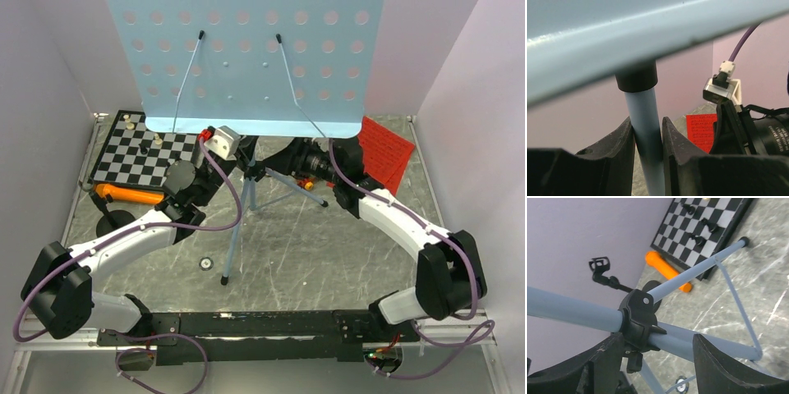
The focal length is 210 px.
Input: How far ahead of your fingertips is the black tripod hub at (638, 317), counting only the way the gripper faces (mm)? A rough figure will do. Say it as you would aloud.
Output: twenty-one millimetres
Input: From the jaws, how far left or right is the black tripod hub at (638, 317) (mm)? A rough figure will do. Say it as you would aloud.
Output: sixteen millimetres left
